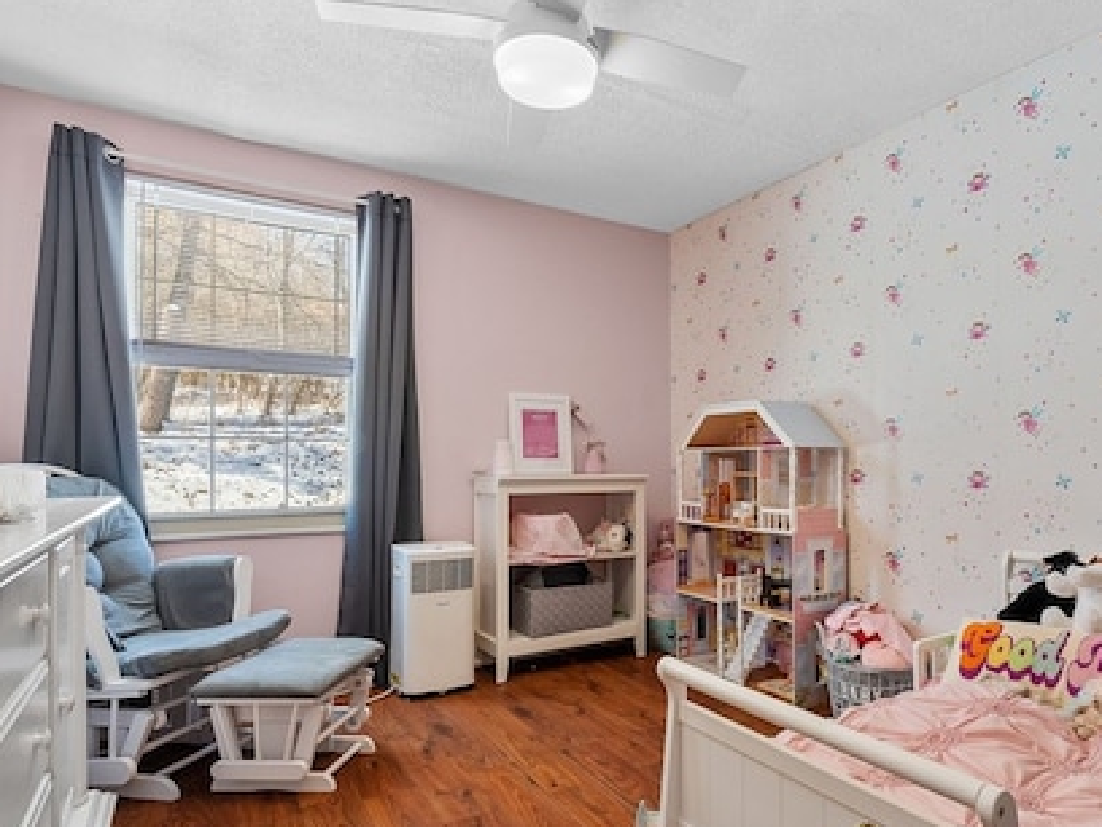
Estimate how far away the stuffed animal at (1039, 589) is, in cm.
220.3
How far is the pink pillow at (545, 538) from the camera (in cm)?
362.3
